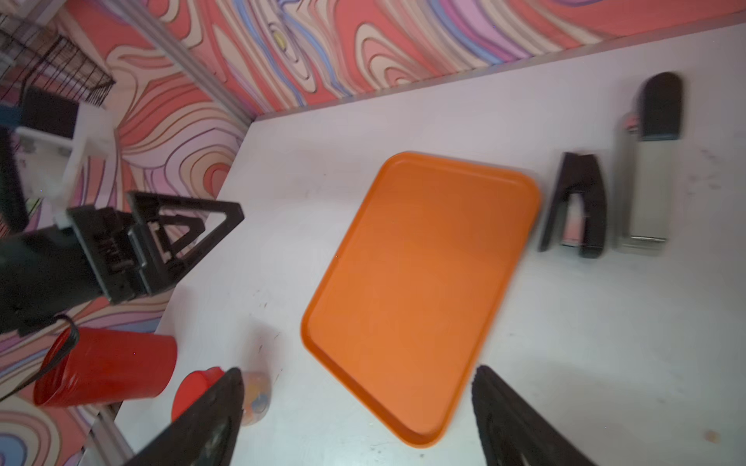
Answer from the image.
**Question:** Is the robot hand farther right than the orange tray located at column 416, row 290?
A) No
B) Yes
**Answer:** A

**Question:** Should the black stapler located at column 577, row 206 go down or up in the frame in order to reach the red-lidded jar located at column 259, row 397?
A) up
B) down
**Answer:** B

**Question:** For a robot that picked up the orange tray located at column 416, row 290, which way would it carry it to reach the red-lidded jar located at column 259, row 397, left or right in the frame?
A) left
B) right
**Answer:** A

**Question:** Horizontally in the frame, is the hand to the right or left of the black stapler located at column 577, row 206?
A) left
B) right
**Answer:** A

